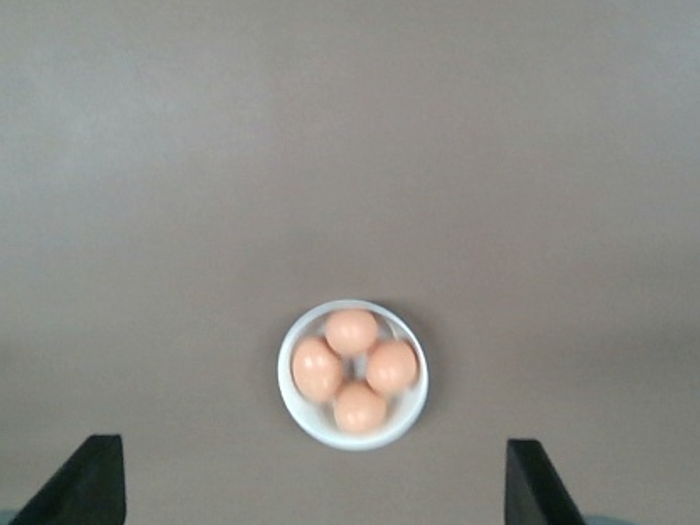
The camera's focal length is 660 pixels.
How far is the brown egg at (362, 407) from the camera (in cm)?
51.1
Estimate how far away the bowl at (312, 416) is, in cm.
52.4
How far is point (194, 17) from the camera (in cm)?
54.0
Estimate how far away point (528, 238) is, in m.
0.537
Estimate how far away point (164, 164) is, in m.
0.557
